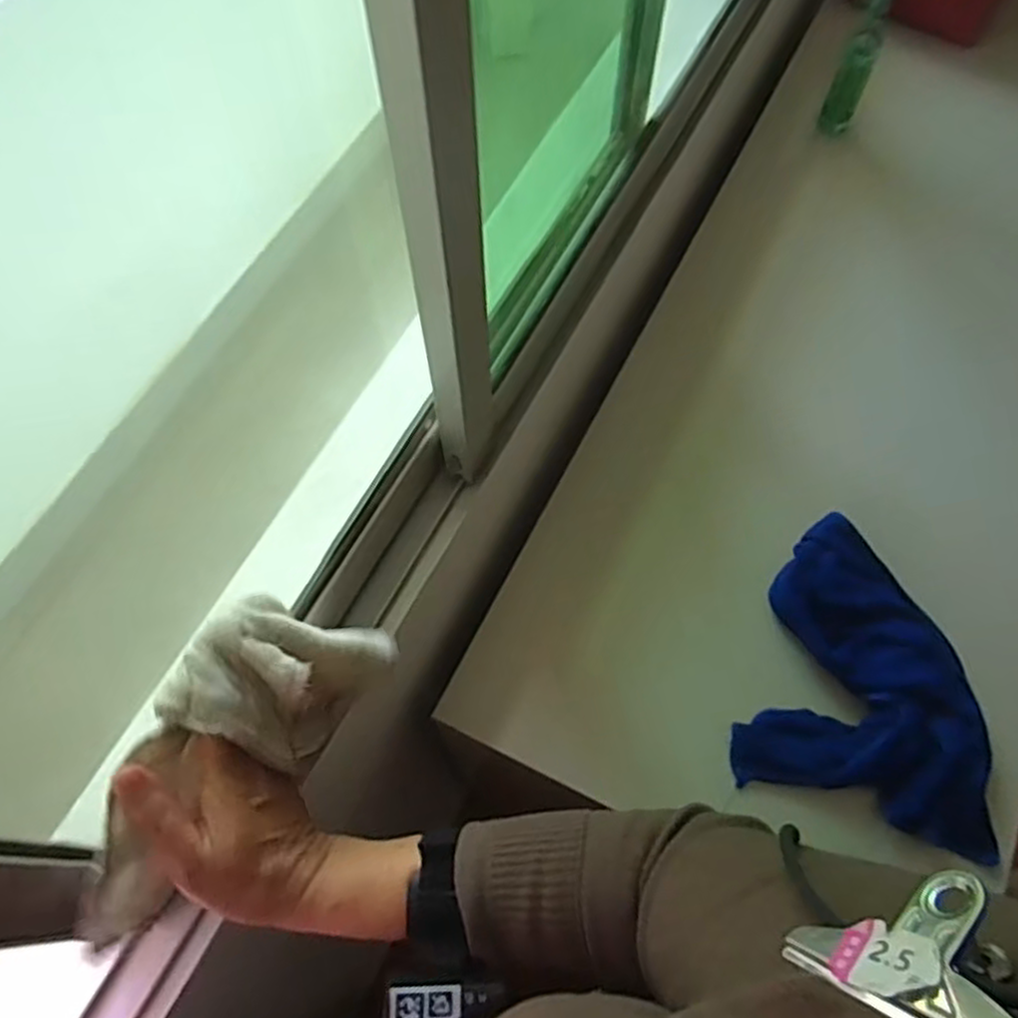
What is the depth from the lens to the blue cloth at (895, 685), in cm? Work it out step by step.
Edges: (828, 514), (994, 866)
Physical size parallel to the image plane ≈ 33.9 cm
Size in the image = √((994 - 828)² + (866 - 514)²) = 389 px
Focal length ≈ 740 px
Depth = focal length · physical size / size in the image = 740 · 33.9 / 389 = 64.5 cm
